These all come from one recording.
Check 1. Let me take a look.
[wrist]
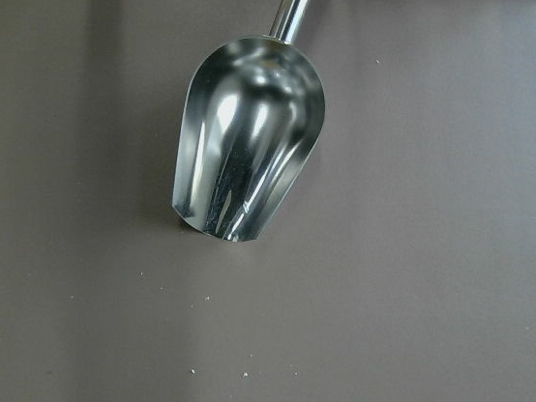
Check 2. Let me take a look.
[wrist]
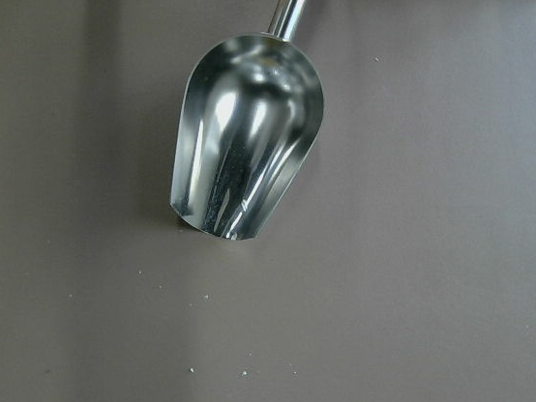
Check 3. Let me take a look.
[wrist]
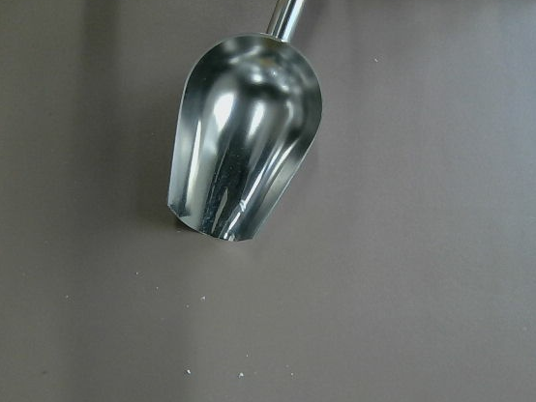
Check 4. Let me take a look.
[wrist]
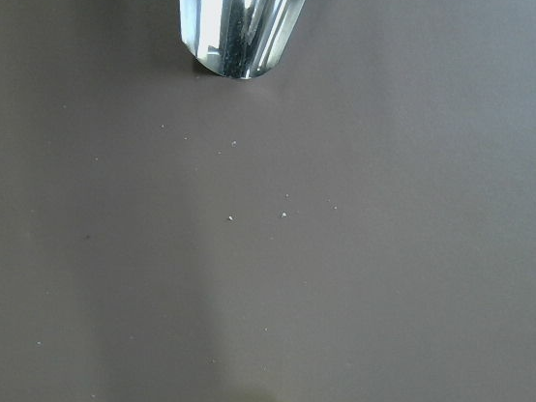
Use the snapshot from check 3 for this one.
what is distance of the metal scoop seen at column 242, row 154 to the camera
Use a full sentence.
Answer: From where the picture was taken, the metal scoop seen at column 242, row 154 is about 0.322 m away.
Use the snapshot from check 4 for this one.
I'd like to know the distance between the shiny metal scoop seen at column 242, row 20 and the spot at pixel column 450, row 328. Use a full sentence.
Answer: The estimated distance from the spot at pixel column 450, row 328 to the shiny metal scoop seen at column 242, row 20 is 0.270 m.
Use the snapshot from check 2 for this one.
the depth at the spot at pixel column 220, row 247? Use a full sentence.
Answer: The picture puts the spot at pixel column 220, row 247 at a depth of 0.343 m.
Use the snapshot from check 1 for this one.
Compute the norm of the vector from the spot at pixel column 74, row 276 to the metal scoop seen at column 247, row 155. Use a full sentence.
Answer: As the crow flies, the spot at pixel column 74, row 276 to the metal scoop seen at column 247, row 155 is 0.160 m.
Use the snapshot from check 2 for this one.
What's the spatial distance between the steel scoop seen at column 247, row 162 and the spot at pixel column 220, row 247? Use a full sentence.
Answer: The straight-line distance between the steel scoop seen at column 247, row 162 and the spot at pixel column 220, row 247 is 0.070 m.
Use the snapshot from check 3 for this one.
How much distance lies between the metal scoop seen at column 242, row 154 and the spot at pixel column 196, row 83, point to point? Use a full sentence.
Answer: The straight-line distance between the metal scoop seen at column 242, row 154 and the spot at pixel column 196, row 83 is 0.058 m.
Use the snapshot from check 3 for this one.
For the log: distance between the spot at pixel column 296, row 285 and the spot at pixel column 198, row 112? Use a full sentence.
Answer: A string stretched from the spot at pixel column 296, row 285 to the spot at pixel column 198, row 112 would measure 0.148 m.
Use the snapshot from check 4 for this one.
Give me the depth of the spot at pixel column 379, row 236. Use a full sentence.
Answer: From the lens, the spot at pixel column 379, row 236 is about 0.330 m away.
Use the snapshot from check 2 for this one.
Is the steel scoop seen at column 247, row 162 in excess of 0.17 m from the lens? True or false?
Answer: True.
